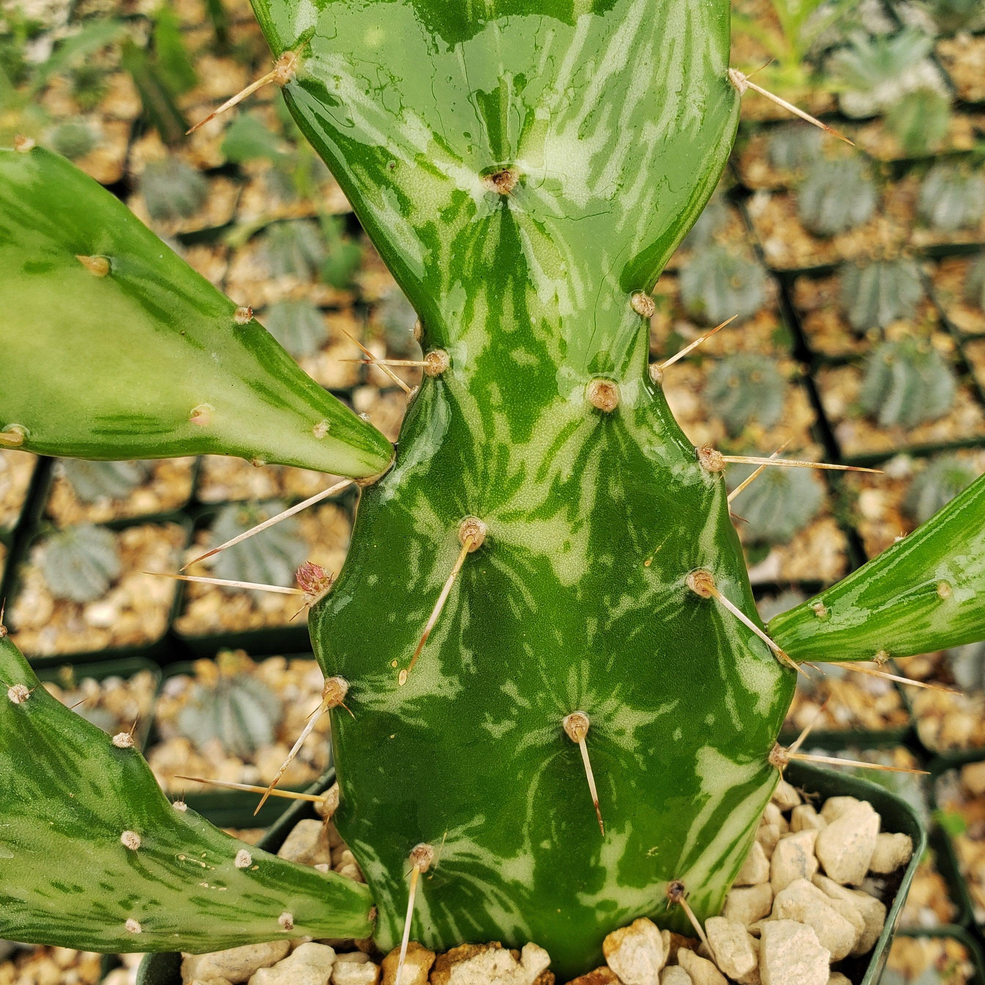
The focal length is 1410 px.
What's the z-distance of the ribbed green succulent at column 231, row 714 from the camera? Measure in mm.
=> Roughly 318 millimeters from the viewpoint.
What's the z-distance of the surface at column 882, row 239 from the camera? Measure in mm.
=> Roughly 404 millimeters from the viewpoint.
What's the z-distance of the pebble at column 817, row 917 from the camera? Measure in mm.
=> Roughly 211 millimeters from the viewpoint.
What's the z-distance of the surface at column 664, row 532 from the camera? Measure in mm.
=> Roughly 194 millimeters from the viewpoint.
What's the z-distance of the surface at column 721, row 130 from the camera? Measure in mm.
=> Roughly 189 millimeters from the viewpoint.
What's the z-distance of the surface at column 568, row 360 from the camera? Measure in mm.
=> Roughly 189 millimeters from the viewpoint.
